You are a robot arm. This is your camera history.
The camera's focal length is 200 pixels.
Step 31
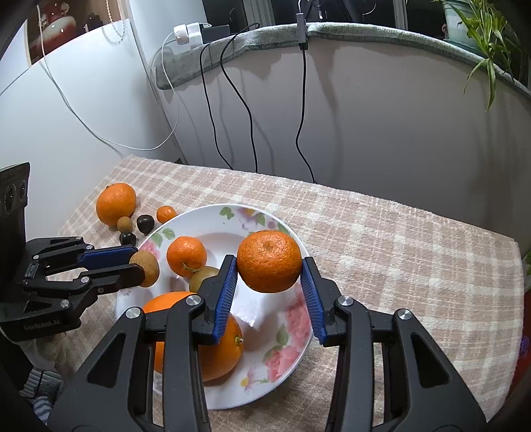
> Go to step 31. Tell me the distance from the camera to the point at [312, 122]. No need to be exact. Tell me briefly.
Roughly 0.36 metres from the viewpoint.
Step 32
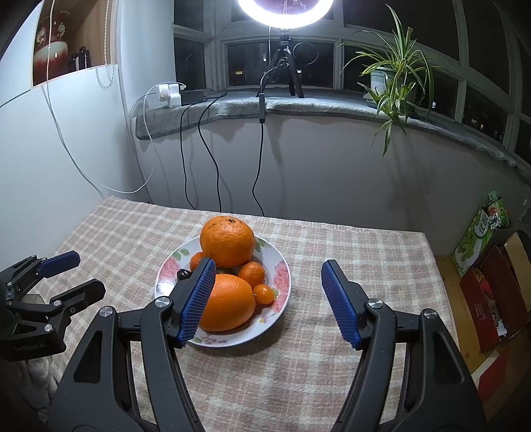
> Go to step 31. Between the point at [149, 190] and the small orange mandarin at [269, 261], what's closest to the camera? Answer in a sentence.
That's the small orange mandarin at [269, 261].
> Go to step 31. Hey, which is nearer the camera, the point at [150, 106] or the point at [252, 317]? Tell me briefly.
the point at [252, 317]
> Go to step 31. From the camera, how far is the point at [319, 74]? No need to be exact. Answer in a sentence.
It's about 0.28 metres away.
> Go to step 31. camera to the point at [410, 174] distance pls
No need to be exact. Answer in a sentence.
I'd estimate 0.33 metres.
